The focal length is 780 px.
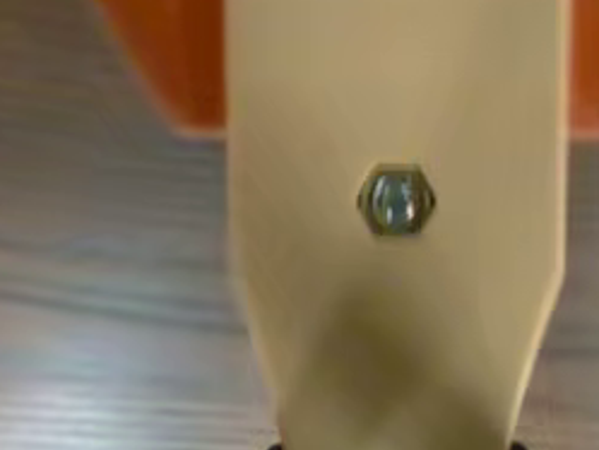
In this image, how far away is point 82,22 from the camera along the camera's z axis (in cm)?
11.2

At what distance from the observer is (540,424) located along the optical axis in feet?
0.408

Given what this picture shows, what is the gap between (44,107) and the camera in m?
0.118

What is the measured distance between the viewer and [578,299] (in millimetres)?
115

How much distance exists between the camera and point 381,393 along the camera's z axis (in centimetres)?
7.5

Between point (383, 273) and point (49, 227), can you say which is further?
point (49, 227)

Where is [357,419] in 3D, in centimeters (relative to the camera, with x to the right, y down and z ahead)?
(0.6, 1.9, 7.6)

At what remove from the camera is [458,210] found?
2.80 inches

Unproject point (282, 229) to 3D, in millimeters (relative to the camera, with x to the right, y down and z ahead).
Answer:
(-1, 0, 74)

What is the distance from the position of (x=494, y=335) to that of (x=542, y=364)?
0.052 m

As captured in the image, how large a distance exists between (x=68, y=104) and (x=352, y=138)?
0.198 feet

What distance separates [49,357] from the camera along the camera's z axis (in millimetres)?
136

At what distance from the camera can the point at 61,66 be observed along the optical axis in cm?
11.5

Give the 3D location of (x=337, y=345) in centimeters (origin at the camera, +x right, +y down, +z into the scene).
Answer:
(0.4, 1.1, 7.5)

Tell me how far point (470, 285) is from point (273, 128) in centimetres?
2.3

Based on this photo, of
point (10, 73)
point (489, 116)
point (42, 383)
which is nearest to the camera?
point (489, 116)

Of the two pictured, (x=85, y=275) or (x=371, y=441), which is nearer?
(x=371, y=441)

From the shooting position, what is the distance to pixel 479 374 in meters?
0.074

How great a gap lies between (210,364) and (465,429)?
0.063m

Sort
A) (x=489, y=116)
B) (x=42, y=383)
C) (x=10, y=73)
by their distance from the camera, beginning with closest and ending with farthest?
1. (x=489, y=116)
2. (x=10, y=73)
3. (x=42, y=383)

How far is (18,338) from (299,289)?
0.076m

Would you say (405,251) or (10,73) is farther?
(10,73)
